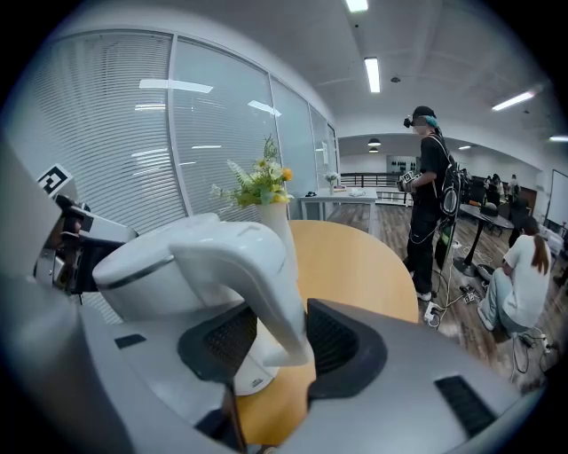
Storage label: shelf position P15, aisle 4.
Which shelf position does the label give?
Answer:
P15
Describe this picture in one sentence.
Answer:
A gripper is at the handle of a white kettle-like container by a round table with a vase of flowers, while people stand and crouch in the large room beyond.
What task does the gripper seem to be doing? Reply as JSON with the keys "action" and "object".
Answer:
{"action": "gripping by the handle", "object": "white kettle-like container"}
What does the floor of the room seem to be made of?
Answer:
Wood or wood-look planks
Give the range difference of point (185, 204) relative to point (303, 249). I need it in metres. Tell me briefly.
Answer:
by 0.16 m
